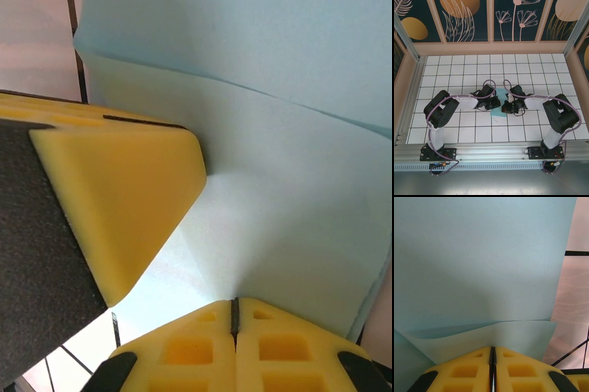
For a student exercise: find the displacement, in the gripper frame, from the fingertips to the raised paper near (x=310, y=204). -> The move is 1.6cm to the right, 3.9cm up and 0.4cm back.
